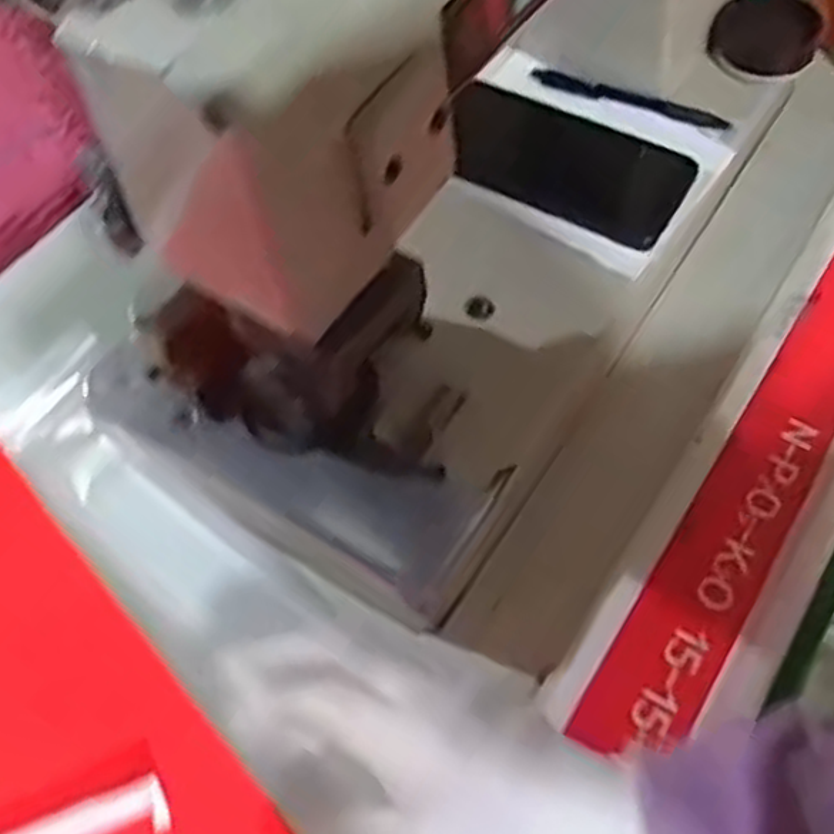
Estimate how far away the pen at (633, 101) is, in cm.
65.8
